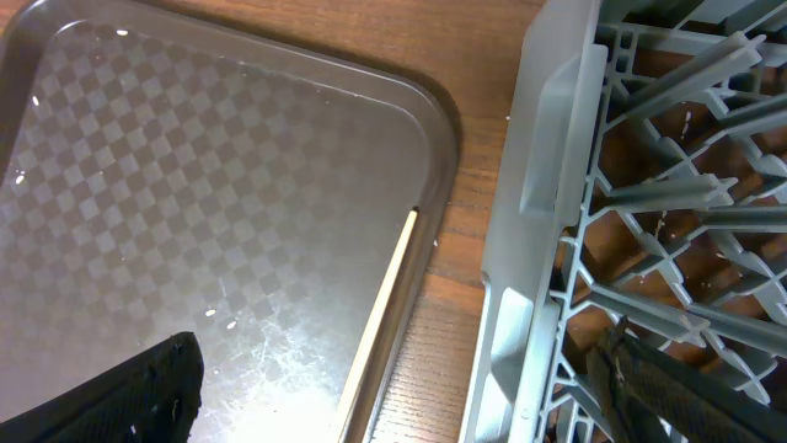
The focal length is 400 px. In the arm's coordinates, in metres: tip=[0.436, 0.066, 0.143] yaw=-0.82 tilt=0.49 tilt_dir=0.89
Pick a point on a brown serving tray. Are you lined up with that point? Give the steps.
Brown serving tray: pixel (223, 159)
Spot straight below the gripper: (409, 290)
Error right in the picture ≈ -0.117 m
Error up in the picture ≈ 0.081 m
Picture right, in the arm's axes = (cos(yaw), sin(yaw)) = (cos(-0.82), sin(-0.82)) = (0.682, -0.731)
Picture up, in the arm's axes = (-sin(yaw), cos(yaw)) = (0.731, 0.682)
Move = error right × picture right + error up × picture up = -0.117 × (0.682, -0.731) + 0.081 × (0.731, 0.682) = (-0.021, 0.141) m
Goal = tip + move = (0.436, 0.066) + (-0.021, 0.141) = (0.415, 0.207) m
Distance to move = √((-0.021)² + 0.141²) = 0.143 m
Lined up (within 0.02 m)? 0.143 ≥ 0.02, so no
